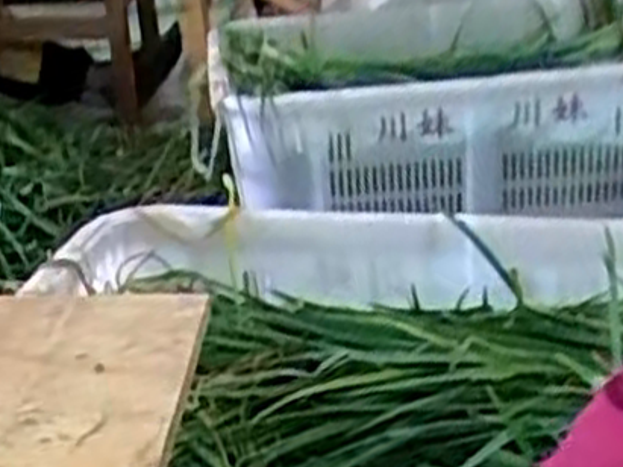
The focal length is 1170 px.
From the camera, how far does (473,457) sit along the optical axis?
0.817m

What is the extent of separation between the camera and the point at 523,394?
2.853ft

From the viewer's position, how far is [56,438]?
0.488m

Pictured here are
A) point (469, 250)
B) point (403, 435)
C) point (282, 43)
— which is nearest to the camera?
point (403, 435)

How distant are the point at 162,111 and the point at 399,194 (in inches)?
36.98

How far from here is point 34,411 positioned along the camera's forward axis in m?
0.507

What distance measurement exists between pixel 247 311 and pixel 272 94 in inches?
15.33

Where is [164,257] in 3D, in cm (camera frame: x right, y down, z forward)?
(-13.7, 2.2, 108.4)

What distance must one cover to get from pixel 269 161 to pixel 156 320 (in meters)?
0.818

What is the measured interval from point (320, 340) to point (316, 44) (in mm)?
717

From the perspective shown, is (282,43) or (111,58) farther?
(111,58)

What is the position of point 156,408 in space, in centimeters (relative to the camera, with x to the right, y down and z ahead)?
(-6.7, 7.6, 50.5)

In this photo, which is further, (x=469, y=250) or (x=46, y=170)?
(x=46, y=170)

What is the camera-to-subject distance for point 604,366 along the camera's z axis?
892mm

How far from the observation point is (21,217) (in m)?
1.657

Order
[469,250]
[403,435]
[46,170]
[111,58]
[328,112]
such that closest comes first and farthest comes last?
[403,435], [469,250], [328,112], [46,170], [111,58]

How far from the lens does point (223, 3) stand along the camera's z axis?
2213 mm

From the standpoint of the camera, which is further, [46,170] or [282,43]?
[46,170]

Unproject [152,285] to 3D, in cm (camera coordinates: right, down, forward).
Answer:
(-15.1, 5.0, 110.0)

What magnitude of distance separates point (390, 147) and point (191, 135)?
0.363 m

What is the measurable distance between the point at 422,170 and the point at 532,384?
545 mm

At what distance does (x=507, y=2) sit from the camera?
5.347ft

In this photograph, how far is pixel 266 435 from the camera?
907 mm
